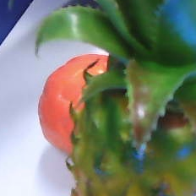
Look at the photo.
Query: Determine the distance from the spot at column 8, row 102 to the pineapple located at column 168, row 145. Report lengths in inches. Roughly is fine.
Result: Approx. 10in
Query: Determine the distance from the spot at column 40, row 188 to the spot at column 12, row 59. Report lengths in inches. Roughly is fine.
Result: Approx. 7in
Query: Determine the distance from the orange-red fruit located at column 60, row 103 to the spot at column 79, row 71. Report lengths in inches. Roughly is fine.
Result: Approx. 1in
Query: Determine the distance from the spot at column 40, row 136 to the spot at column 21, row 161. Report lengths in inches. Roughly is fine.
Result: Approx. 1in
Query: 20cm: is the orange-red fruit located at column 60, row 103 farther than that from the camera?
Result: Yes
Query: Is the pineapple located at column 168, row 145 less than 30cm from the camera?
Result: Yes
